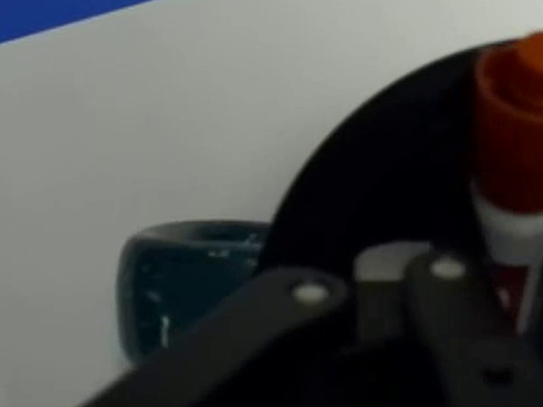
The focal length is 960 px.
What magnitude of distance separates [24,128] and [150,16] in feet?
0.145

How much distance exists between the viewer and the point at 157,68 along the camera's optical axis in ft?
0.818

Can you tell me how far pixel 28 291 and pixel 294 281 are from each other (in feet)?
0.487

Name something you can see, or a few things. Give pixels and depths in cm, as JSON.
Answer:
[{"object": "red marker", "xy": [542, 140], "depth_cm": 13.4}]

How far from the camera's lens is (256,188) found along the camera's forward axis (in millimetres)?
247

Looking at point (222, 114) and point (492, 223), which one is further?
point (222, 114)

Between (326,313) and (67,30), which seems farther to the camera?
(67,30)

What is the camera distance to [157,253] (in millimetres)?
178

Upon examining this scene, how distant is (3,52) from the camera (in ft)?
0.835

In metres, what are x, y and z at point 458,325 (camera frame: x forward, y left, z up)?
(0.112, -0.022, -0.014)

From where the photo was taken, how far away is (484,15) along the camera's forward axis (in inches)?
9.42

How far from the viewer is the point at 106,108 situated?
0.251 metres

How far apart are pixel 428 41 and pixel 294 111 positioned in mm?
39

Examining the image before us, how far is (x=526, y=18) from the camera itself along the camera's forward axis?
238 millimetres

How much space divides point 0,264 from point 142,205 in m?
0.040

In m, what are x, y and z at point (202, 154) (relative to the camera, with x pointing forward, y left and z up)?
(0.248, 0.018, 0.013)

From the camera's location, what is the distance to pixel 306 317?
11.6 centimetres

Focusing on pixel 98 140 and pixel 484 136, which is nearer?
pixel 484 136
